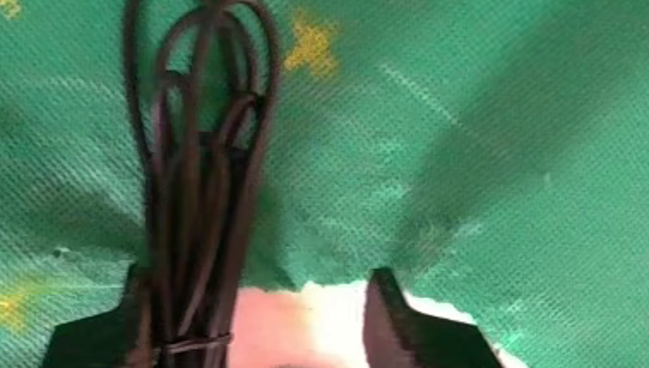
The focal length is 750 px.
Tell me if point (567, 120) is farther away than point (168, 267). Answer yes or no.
Yes.
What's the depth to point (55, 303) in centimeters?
15.3
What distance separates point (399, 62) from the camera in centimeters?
17.1
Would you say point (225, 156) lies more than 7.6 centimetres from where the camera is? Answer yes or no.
Yes.
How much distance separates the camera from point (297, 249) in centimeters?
16.8
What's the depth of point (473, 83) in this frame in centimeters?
17.7
